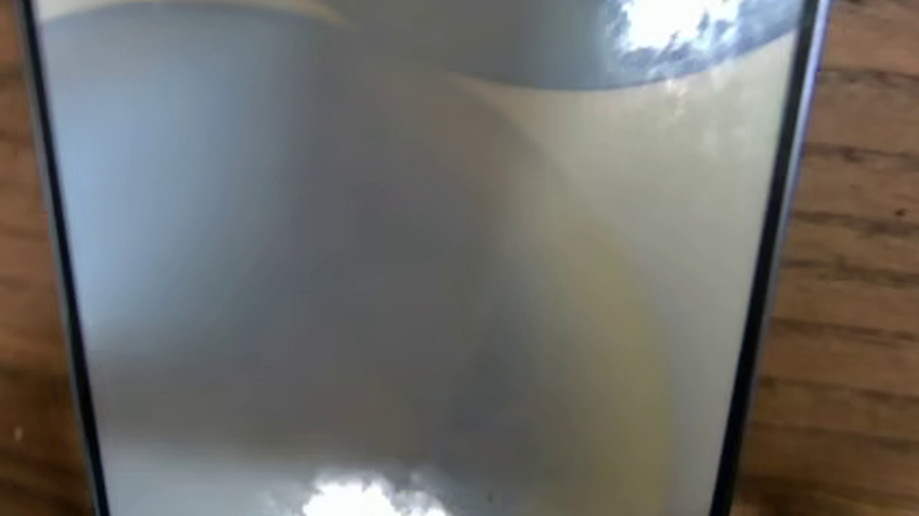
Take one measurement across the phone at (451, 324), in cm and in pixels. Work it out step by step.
True size ≈ 8.1 cm
Opposite edges: (68, 324), (763, 324)
Apparent size = 763 - 68 = 695 px
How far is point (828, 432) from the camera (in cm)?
8.8
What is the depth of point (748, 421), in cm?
8.7
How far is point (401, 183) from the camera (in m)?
0.075
